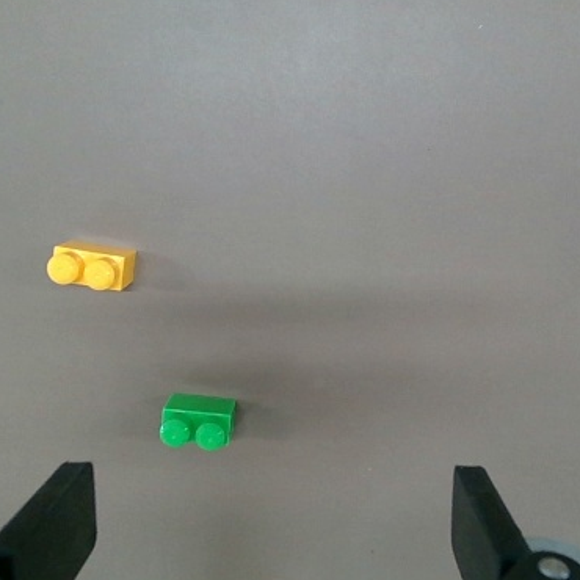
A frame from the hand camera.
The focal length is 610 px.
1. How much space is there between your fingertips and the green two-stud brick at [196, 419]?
406 mm
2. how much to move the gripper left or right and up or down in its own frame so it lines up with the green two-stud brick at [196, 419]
left by 97 mm, down by 124 mm
